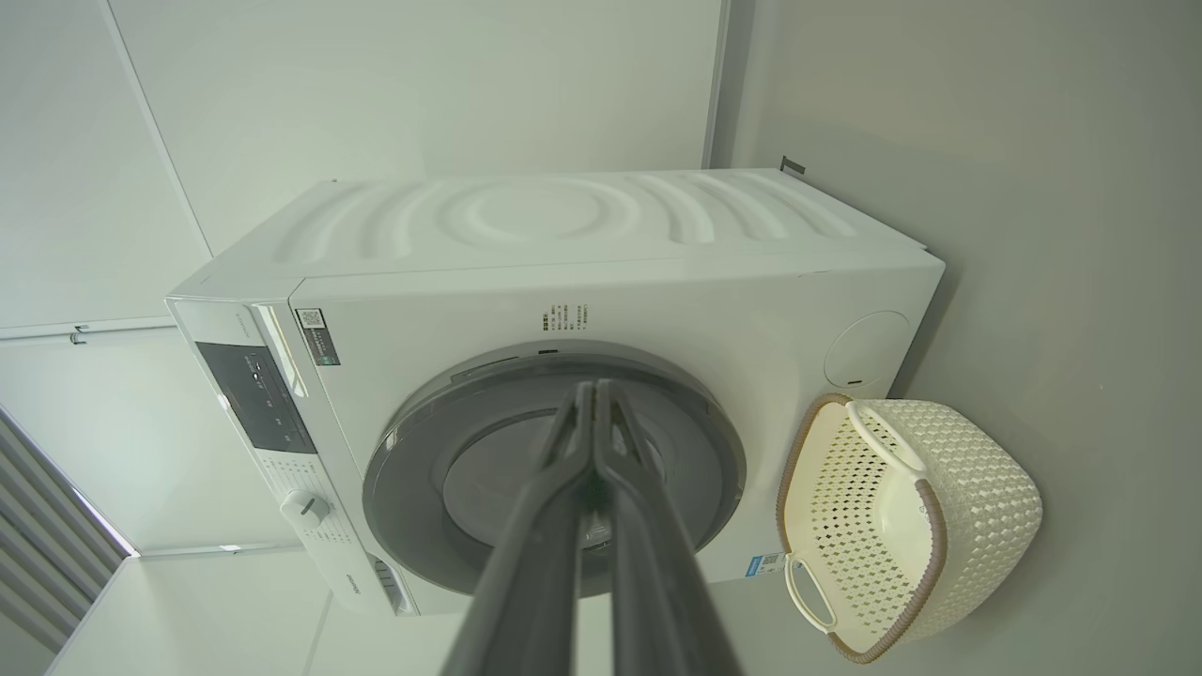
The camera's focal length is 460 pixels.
Query: Confirm or deny: the basket is wider than 50 centimetres.
Result: no
Query: What's the camera's distance to the basket? No need to be exact. Answer in a sentence.
Result: The distance from the camera to the basket is 59 centimetres.
